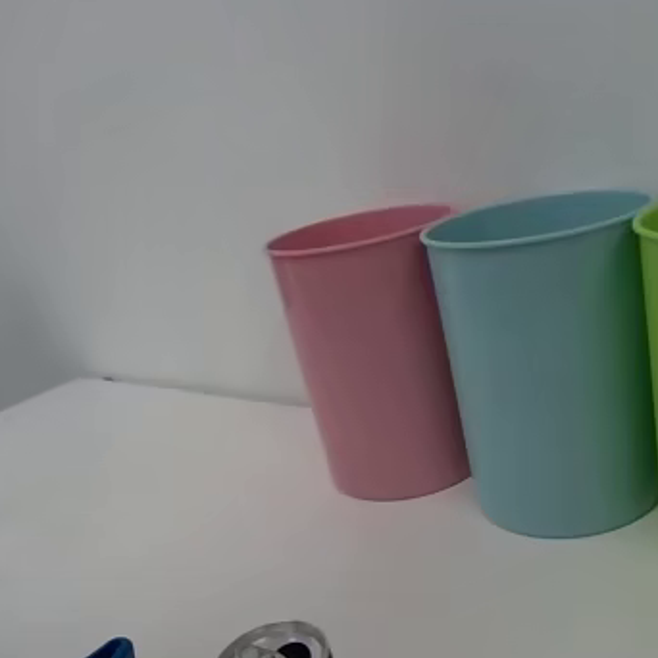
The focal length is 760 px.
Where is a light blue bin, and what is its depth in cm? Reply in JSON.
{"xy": [545, 331], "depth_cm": 49.0}
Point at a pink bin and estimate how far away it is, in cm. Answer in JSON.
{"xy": [362, 314], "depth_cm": 58.6}
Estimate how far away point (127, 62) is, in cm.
81.6
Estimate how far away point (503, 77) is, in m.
0.582
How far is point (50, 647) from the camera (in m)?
0.554
